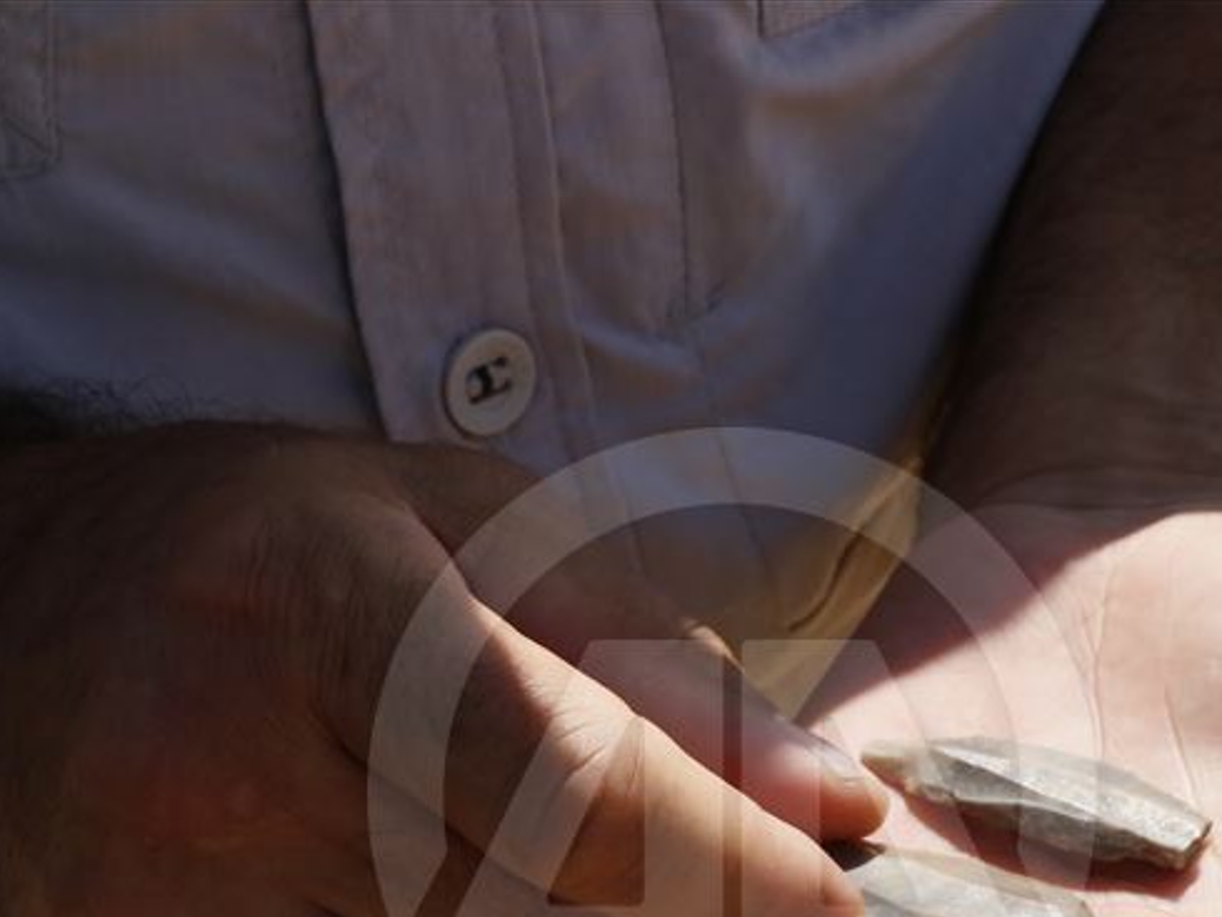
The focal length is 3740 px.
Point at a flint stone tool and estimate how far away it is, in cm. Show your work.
Location: (1048, 798)
Endpoints: (865, 750), (1205, 838)
Apparent span = sqrt((1205 - 865)^2 + (838 - 750)^2) = 351 px
Actual span: about 4.5 cm
Depth = focal length * actual span / apparent span = 3740 * 4.5 / 351 = 47.9 cm
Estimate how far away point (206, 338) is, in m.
0.472
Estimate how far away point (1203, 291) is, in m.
0.538
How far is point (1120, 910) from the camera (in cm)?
47.4
